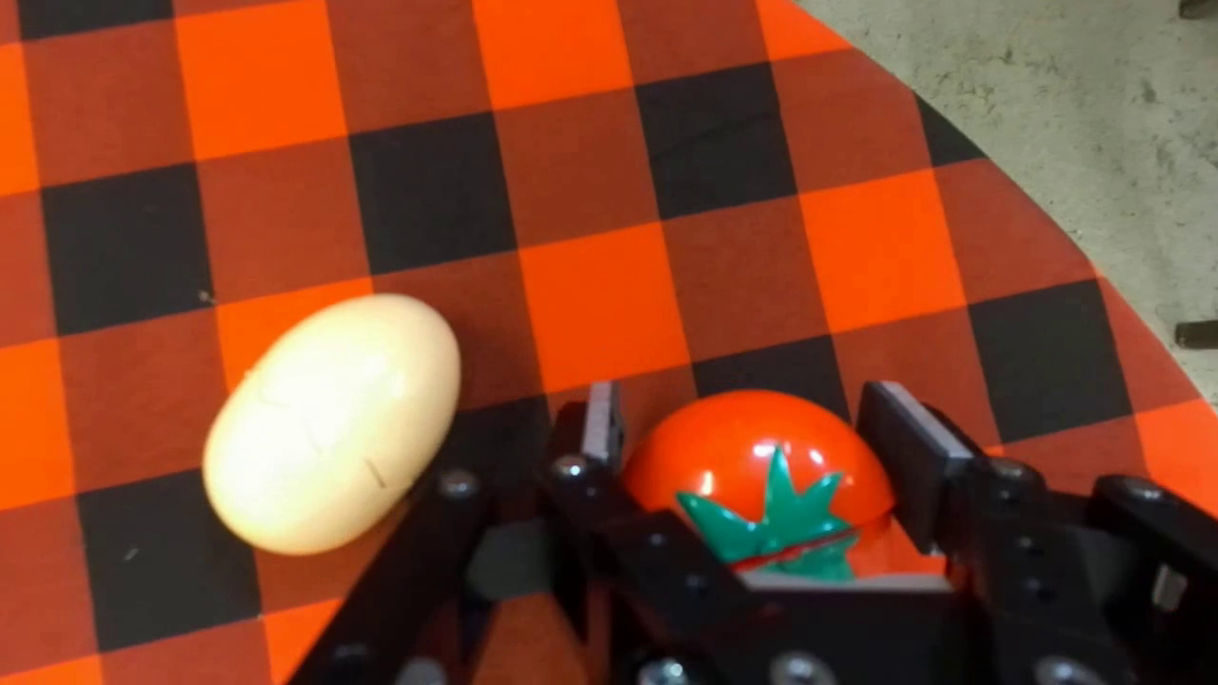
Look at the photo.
<question>Please report the distance between the lens and the tomato.
(A) 14.1 cm (B) 6.9 cm</question>
<answer>(A)</answer>
<question>How much jaw opening does the single egg require?
(A) 2.4 cm (B) 1.3 cm (C) 4.5 cm</question>
<answer>(C)</answer>
<question>How much length does the single egg have?
(A) 3.2 cm (B) 13.5 cm (C) 6.5 cm</question>
<answer>(C)</answer>
<question>Calculate the distance from the tomato near column 761, row 448 to the single egg near column 333, row 429.
(A) 5.7 cm (B) 2.3 cm (C) 3.6 cm (D) 9.1 cm</question>
<answer>(D)</answer>
